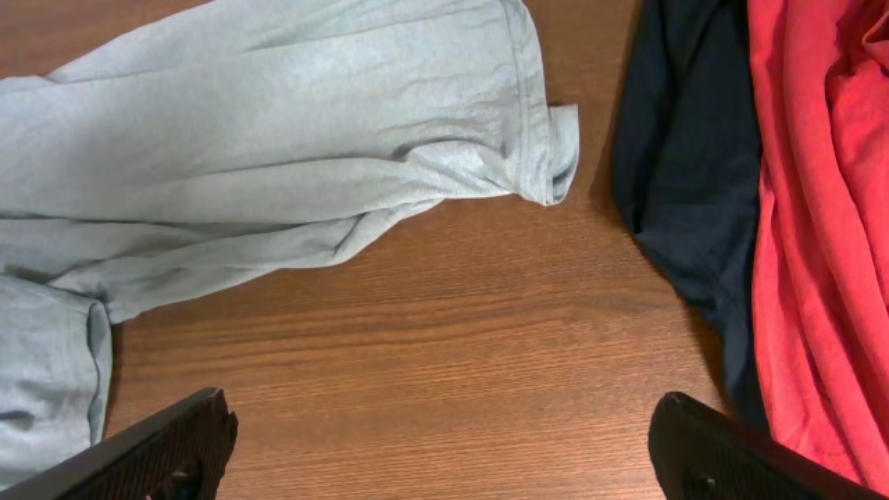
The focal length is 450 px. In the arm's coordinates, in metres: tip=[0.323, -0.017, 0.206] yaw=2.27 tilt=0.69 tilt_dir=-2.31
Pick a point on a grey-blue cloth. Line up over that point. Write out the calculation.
Grey-blue cloth: at (229, 146)
Going straight down, the gripper lands at: (477, 381)
Error right in the image ≈ -0.203 m
Error up in the image ≈ 0.185 m
Image right, in the arm's axes = (cos(yaw), sin(yaw)) = (cos(2.27), sin(2.27)) = (-0.644, 0.765)
Image up, in the arm's axes = (-sin(yaw), cos(yaw)) = (-0.765, -0.644)
Move = error right × image right + error up × image up = -0.203 × (-0.644, 0.765) + 0.185 × (-0.765, -0.644) = (-0.011, -0.274) m
Goal = tip + move = (0.323, -0.017) + (-0.011, -0.274) = (0.312, -0.291) m
Length of the move = √((-0.011)² + (-0.274)²) = 0.274 m
Lined up before the move (within 0.02 m)? 0.274 ≥ 0.02, so no
